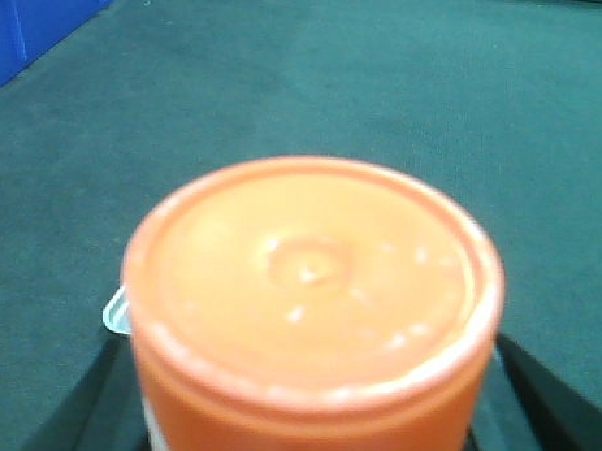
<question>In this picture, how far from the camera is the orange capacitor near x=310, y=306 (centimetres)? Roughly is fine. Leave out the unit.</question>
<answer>7</answer>
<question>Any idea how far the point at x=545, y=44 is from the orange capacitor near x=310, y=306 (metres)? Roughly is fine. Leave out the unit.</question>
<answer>0.85</answer>
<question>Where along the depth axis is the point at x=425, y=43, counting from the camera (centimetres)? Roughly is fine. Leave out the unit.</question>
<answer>81</answer>
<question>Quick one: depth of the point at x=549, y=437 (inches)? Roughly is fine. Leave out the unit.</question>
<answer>3</answer>
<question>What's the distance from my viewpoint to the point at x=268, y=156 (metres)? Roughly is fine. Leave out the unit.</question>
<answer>0.60</answer>
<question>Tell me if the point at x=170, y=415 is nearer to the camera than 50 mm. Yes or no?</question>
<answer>No</answer>
